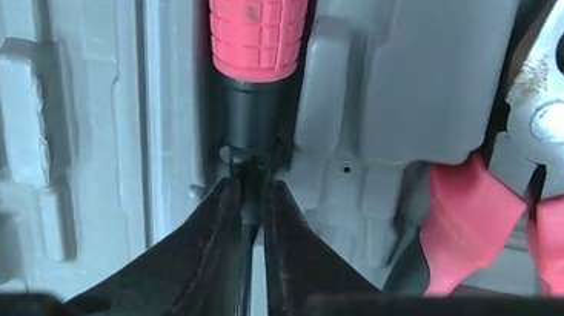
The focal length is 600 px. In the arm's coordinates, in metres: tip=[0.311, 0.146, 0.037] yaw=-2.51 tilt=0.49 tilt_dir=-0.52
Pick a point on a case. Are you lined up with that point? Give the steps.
Case: pixel (3, 91)
Spot straight below the gripper: (256, 186)
Gap right in the picture ≈ -0.070 m
Gap up in the picture ≈ 0.021 m
Picture right, in the arm's axes = (cos(yaw), sin(yaw)) = (cos(-2.51), sin(-2.51)) = (-0.807, -0.590)
Picture up, in the arm's axes = (-sin(yaw), cos(yaw)) = (0.590, -0.807)
Move = gap right × picture right + gap up × picture up = -0.070 × (-0.807, -0.590) + 0.021 × (0.590, -0.807) = (0.069, 0.024) m
Goal = tip + move = (0.311, 0.146) + (0.069, 0.024) = (0.380, 0.170) m
Distance to move = √(0.069² + 0.024²) = 0.073 m
Lined up (within 0.02 m)? 0.073 ≥ 0.02, so no
